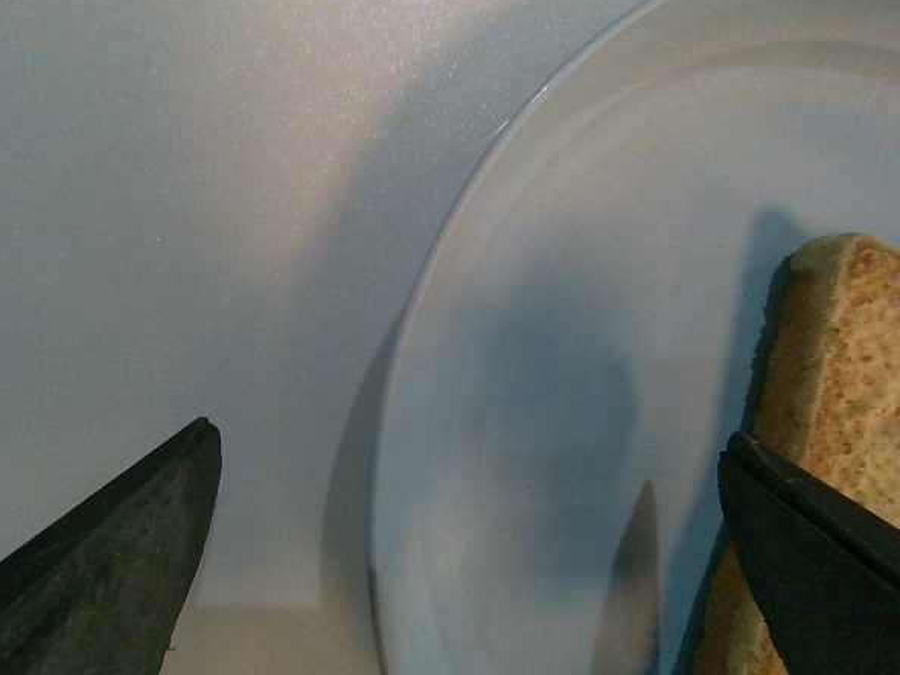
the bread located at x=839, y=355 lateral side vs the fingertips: Right.
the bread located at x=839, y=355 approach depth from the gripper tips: 0.013 meters.
